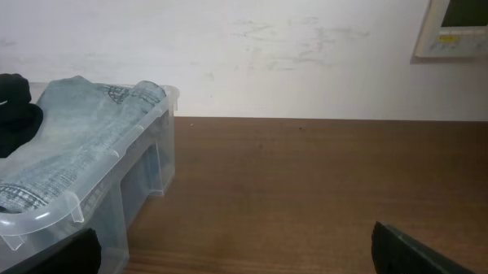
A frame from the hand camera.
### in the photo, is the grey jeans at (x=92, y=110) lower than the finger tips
nope

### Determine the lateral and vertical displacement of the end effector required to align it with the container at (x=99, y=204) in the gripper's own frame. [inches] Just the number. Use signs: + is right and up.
[-4.1, -2.5]

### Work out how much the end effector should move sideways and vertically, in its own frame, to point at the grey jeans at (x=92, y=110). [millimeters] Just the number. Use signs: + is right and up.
[-171, -28]

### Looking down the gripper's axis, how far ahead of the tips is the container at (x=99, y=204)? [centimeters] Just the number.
10.5

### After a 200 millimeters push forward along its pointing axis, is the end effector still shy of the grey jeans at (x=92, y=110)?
yep

